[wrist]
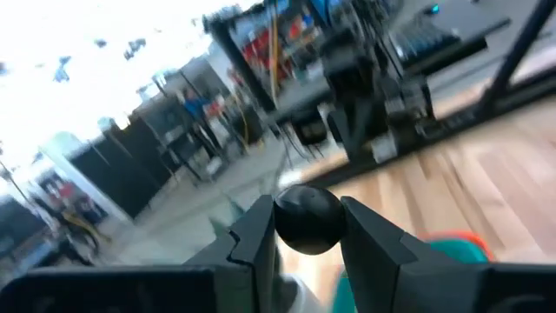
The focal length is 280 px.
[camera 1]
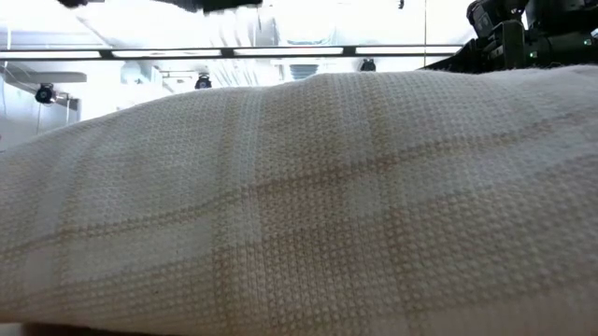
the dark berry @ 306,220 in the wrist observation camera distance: 10 cm
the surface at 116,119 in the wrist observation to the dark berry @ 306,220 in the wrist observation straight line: 442 cm
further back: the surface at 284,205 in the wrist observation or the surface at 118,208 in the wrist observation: the surface at 118,208 in the wrist observation
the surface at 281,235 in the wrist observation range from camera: 10 cm
